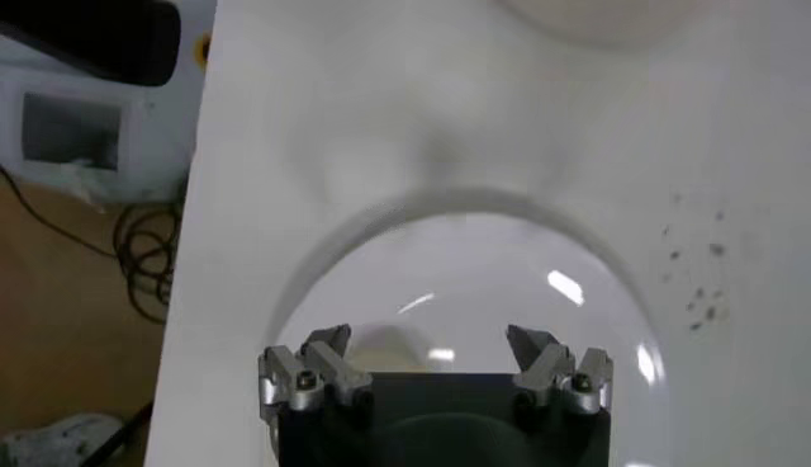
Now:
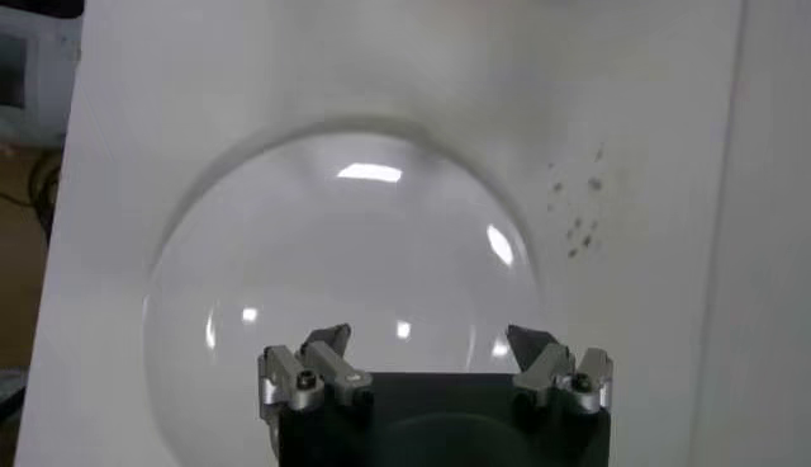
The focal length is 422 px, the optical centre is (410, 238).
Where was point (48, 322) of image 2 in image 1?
[163, 413]
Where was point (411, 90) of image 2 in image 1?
[515, 160]
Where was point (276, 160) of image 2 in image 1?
[384, 242]
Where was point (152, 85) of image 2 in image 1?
[261, 170]
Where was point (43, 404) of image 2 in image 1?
out of view
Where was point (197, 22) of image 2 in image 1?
[303, 105]
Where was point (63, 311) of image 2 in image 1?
[176, 402]
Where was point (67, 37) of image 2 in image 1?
[155, 104]
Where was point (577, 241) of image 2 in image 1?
[700, 313]
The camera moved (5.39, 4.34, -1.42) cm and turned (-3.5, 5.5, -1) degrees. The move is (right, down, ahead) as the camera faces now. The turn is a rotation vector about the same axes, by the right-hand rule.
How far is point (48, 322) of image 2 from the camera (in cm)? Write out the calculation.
Match in image 1: (163, 413)
Lens distortion: small
With the camera's turn undone = (163, 413) rotated by (3.5, -5.5, 1) degrees = (109, 389)
Disparity in y = 389 - 322 = 67 px
Pixels from centre = 389 - 238 = 151 px
Depth = (focal length * move down - pixels from centre * move ahead) / disparity = (422 * 4.34 - 151 * (-1.42)) / 67 = (1831.48 - (-214.42)) / 67 = 2045.9 / 67 = 30.5 cm
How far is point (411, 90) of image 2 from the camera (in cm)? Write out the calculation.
Match in image 1: (515, 160)
Lens distortion: small
With the camera's turn undone = (515, 160) rotated by (3.5, -5.5, 1) degrees = (475, 136)
Disparity in x = 475 - 411 = 64 px
Pixels from centre = 475 - 410 = 65 px
Depth = (focal length * move right - pixels from centre * move ahead) / disparity = (422 * 5.39 - 65 * (-1.42)) / 64 = (2274.58 - (-92.3)) / 64 = 2366.88 / 64 = 37.0 cm
